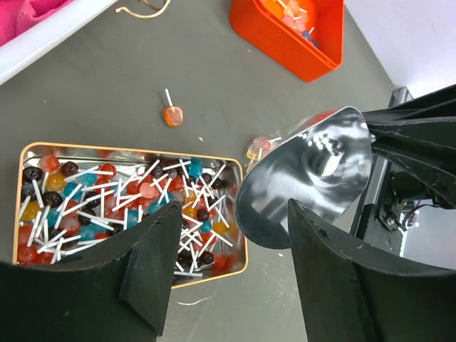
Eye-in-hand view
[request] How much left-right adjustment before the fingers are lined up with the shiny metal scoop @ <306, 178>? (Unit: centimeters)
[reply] 4.4 centimeters to the right or so.
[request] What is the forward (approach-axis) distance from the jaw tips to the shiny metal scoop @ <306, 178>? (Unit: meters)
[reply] Estimated 0.025 meters.
